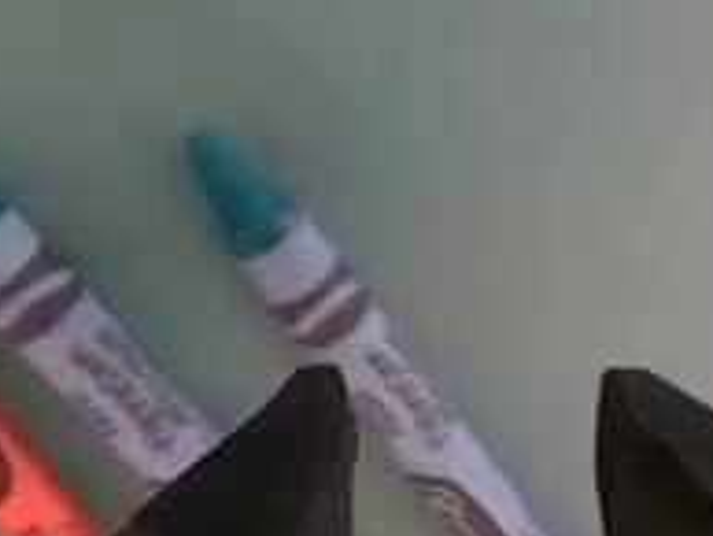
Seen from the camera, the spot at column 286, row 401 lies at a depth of 99 millimetres.
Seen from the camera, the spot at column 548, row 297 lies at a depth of 122 millimetres.
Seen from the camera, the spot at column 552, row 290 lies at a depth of 122 millimetres.
